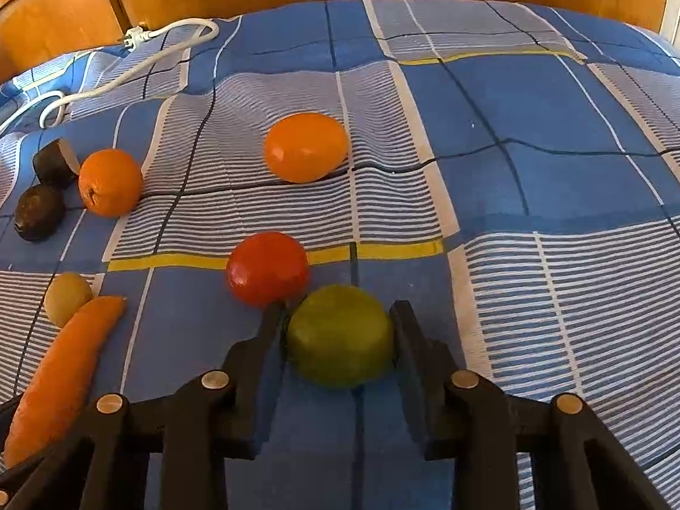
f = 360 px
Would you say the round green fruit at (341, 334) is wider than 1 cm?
yes

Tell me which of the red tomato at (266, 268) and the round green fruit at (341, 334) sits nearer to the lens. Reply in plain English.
That's the round green fruit.

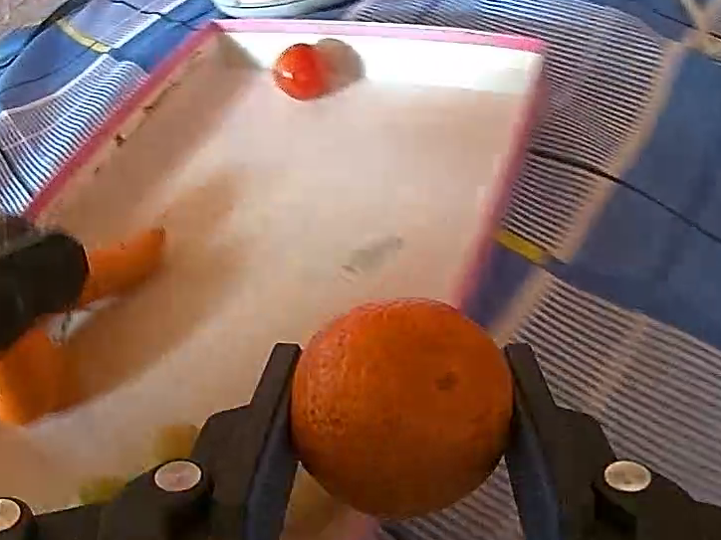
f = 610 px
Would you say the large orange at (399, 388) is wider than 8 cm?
no

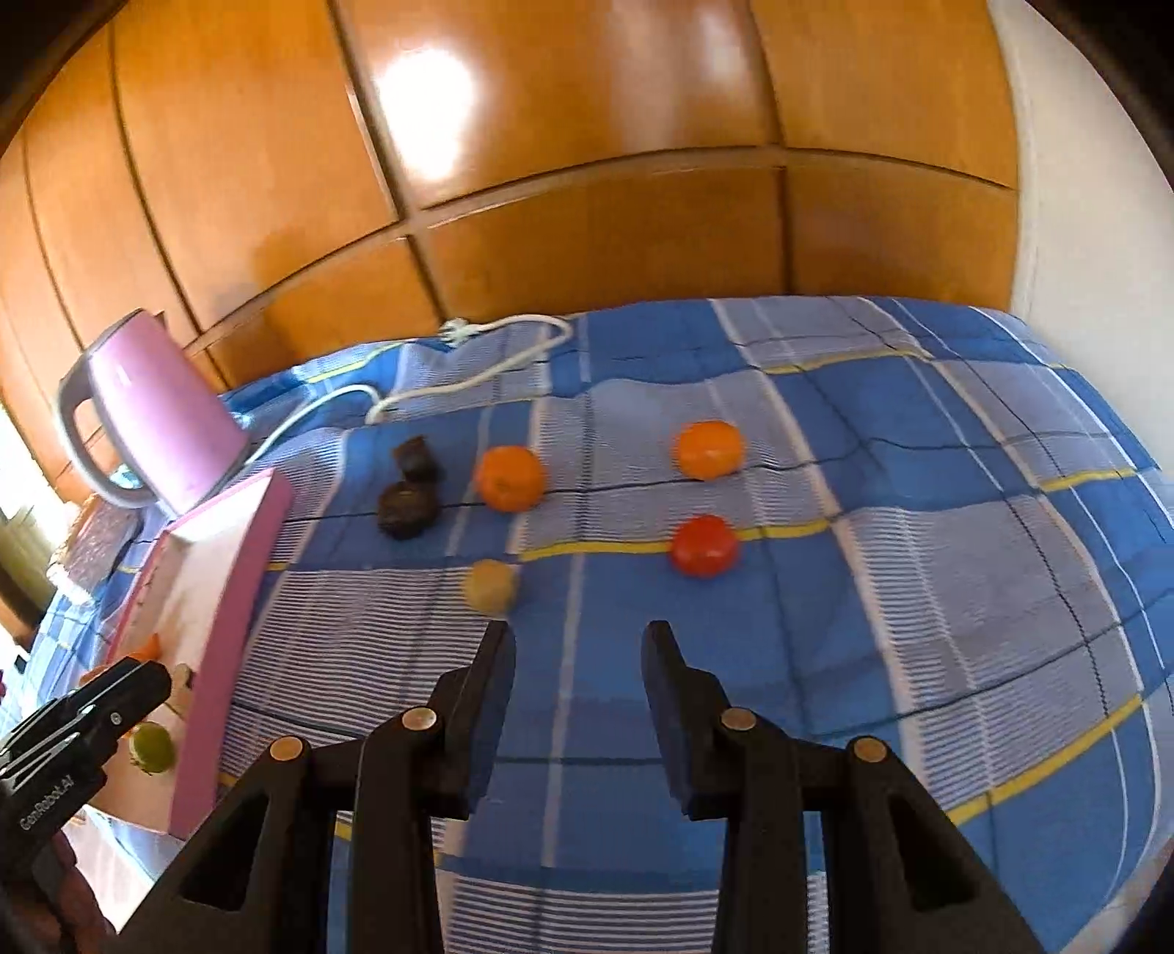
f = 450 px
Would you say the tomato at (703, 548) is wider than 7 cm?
no

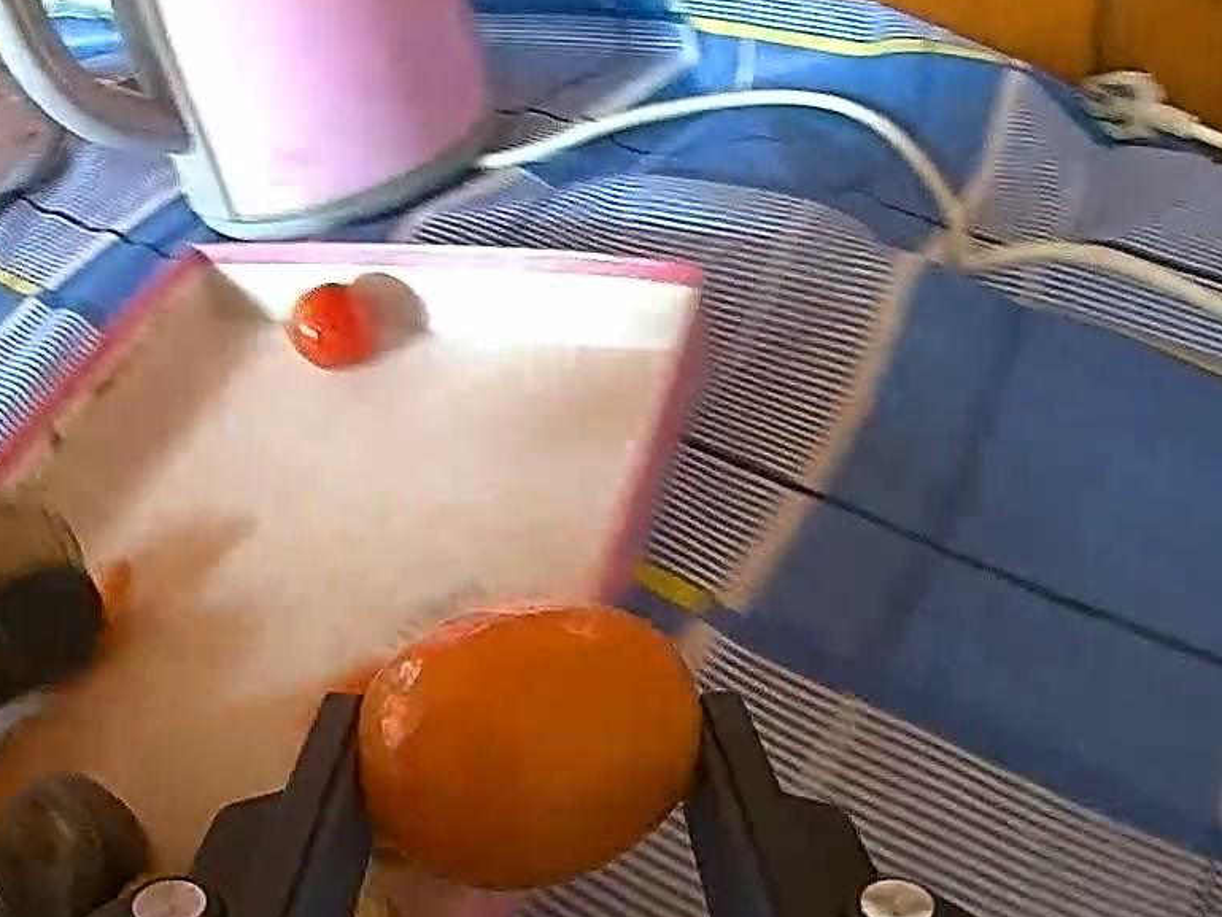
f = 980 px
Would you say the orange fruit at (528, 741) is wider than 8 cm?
no

